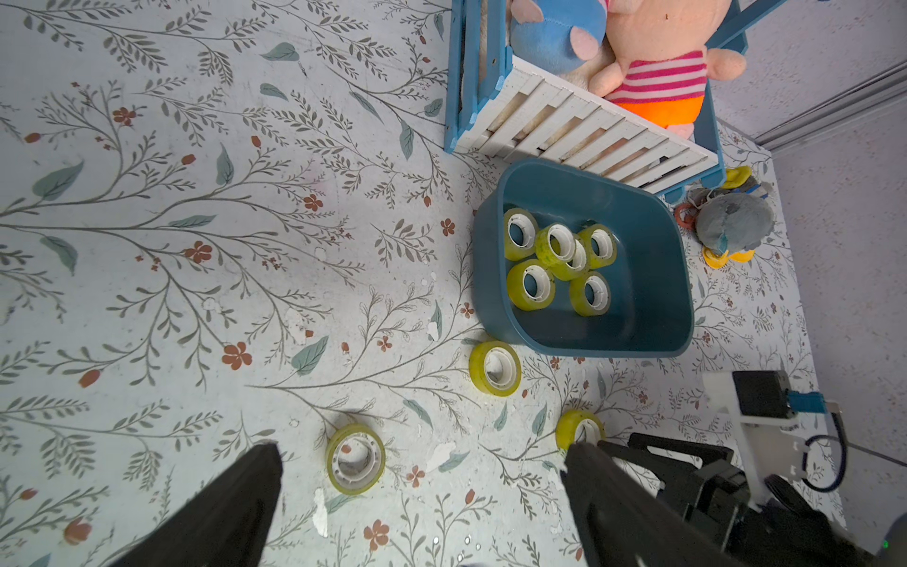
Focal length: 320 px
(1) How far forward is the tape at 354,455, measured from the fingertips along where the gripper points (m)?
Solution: Approx. 0.101 m
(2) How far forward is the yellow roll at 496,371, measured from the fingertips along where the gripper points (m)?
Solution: Approx. 0.173 m
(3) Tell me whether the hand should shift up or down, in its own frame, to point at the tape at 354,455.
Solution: Down
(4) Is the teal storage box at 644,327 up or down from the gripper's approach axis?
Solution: Down
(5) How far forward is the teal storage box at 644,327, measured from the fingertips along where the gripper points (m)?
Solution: Approx. 0.253 m
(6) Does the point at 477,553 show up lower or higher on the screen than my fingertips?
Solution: Lower
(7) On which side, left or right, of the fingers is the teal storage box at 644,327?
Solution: Right
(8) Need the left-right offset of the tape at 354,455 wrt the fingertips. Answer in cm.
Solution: Left 6.0 cm
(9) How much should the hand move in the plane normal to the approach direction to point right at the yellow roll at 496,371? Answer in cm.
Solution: Right 6.2 cm; down 12.2 cm
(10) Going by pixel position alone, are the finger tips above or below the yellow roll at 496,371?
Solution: Below
